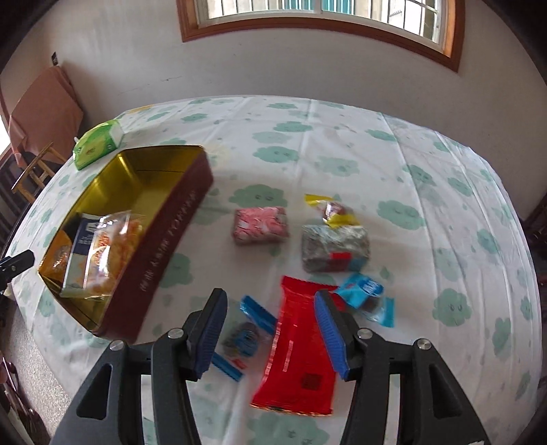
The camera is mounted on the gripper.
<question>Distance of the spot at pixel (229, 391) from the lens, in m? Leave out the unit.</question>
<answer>0.132</answer>
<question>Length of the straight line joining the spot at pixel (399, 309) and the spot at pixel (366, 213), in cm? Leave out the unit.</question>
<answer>11.5</answer>
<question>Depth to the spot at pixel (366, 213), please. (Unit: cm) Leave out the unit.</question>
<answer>22.5</answer>
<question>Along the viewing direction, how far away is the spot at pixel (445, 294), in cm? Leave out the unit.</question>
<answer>16.2</answer>
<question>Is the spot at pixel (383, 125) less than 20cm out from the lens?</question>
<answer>no</answer>
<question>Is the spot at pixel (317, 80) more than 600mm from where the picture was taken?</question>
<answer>yes</answer>
